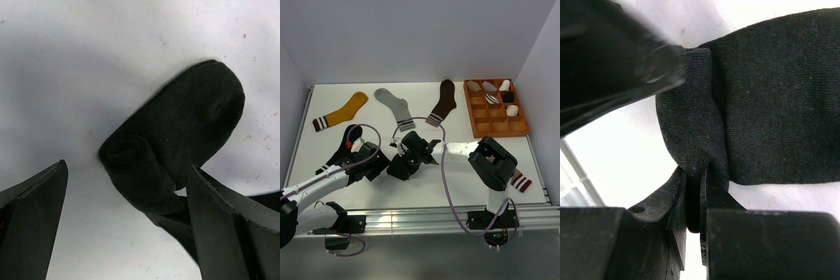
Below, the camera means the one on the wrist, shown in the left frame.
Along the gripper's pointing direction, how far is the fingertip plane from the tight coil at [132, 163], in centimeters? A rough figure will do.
2 centimeters.
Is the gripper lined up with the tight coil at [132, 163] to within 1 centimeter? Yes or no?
no
